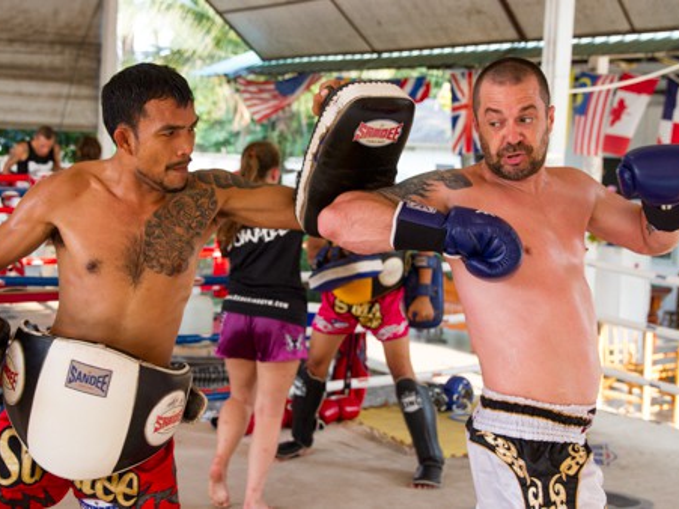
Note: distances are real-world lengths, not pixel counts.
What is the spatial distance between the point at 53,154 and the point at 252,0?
1988 mm

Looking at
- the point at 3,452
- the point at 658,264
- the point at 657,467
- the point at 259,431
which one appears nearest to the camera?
the point at 3,452

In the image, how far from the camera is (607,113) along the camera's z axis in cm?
758

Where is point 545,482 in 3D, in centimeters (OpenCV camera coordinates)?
(46, 51, 224)

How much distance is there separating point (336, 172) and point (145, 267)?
20.6 inches

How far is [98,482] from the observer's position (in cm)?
236

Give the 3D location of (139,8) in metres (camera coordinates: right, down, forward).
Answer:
(-3.93, -4.83, 19.36)

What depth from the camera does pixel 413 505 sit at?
3983 millimetres

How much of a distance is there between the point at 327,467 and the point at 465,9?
11.5 ft

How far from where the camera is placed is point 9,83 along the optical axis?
6180mm

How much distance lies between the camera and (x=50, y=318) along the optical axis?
764cm

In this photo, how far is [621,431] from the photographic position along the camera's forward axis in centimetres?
511

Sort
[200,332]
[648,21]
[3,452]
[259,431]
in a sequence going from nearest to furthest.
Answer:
1. [3,452]
2. [259,431]
3. [648,21]
4. [200,332]

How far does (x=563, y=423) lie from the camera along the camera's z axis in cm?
229

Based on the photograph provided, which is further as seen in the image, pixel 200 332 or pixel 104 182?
pixel 200 332

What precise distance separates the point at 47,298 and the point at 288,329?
150cm

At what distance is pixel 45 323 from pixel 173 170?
5309mm

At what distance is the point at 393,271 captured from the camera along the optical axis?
4.24 meters

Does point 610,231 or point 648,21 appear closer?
point 610,231

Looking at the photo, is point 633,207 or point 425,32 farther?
point 425,32

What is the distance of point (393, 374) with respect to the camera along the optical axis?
14.5 ft

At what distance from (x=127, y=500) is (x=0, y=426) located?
1.19ft

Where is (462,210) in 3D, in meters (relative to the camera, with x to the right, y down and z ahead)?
(0.27, -0.10, 2.18)
